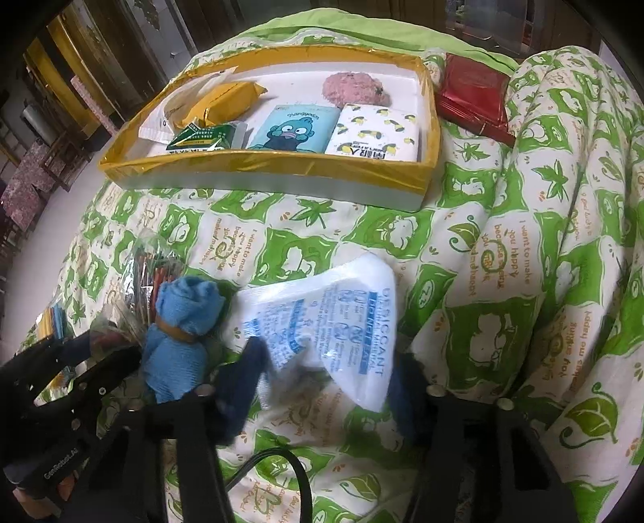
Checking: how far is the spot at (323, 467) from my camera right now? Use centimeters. Maybe 9.5 centimetres.
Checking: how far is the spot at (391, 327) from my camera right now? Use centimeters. Maybe 9.2 centimetres.
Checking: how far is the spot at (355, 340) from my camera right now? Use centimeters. Maybe 9.5 centimetres.
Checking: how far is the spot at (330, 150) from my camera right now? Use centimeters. Maybe 13.4 centimetres.
